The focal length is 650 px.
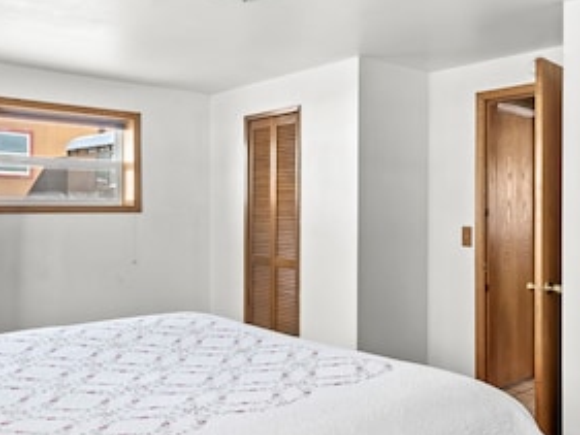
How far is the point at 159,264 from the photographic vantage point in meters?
5.48

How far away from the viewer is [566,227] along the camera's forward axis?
10.1 feet

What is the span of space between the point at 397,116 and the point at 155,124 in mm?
2056

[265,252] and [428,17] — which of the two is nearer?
[428,17]

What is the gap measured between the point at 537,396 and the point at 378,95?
7.46ft

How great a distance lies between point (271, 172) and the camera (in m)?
5.15

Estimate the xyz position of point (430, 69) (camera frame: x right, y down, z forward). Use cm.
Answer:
(103, -109, 467)

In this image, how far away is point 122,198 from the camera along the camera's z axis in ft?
17.6

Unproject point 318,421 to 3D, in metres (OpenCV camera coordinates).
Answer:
(0.08, 0.53, 1.72)

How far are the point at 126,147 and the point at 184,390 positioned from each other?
366cm

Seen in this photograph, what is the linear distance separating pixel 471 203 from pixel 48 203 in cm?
312

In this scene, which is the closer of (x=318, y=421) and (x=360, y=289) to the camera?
(x=318, y=421)

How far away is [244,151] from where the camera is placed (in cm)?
540

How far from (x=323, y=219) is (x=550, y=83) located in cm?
195

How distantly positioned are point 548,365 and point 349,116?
2.11m

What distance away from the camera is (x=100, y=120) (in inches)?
206

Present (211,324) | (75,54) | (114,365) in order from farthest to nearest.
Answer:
1. (75,54)
2. (211,324)
3. (114,365)

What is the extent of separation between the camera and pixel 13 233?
4.72 m

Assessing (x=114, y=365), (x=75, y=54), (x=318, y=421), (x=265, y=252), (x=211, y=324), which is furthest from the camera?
(x=265, y=252)

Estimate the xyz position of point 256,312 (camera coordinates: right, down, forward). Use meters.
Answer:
(-0.26, 0.76, 5.31)

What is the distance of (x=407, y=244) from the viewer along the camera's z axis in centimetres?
472

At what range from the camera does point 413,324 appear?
4.76 meters
